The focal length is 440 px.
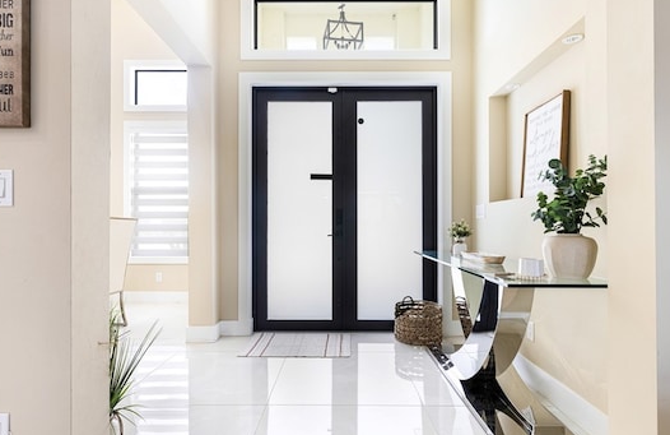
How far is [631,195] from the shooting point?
62.8 inches

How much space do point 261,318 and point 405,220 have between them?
176 cm

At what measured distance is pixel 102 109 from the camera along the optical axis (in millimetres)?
1774

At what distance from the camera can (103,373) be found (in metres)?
1.72

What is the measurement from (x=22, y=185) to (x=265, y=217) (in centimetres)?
295

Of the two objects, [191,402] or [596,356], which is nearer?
[596,356]

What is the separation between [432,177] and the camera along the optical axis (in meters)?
4.46

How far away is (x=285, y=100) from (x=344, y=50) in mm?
745

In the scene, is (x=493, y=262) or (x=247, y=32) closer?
(x=493, y=262)

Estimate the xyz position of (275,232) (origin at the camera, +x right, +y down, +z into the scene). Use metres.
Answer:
(-0.60, 0.16, 4.46)

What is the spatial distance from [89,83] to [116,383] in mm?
1234

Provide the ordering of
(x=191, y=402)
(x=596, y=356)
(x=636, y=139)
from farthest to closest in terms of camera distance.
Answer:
1. (x=191, y=402)
2. (x=596, y=356)
3. (x=636, y=139)

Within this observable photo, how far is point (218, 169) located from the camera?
430 centimetres

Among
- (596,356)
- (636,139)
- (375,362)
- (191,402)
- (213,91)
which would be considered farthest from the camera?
(213,91)

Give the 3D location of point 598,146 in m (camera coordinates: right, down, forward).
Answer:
(1.31, -0.35, 2.25)

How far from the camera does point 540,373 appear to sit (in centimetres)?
276

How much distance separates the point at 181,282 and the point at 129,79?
2854mm

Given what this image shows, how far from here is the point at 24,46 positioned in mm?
1498

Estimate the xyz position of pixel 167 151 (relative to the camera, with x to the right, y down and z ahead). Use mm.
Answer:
(-2311, -908, 6112)

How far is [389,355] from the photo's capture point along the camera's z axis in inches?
142

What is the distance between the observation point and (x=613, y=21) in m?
1.73

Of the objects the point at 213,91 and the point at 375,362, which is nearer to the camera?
the point at 375,362

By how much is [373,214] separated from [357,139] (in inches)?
30.3
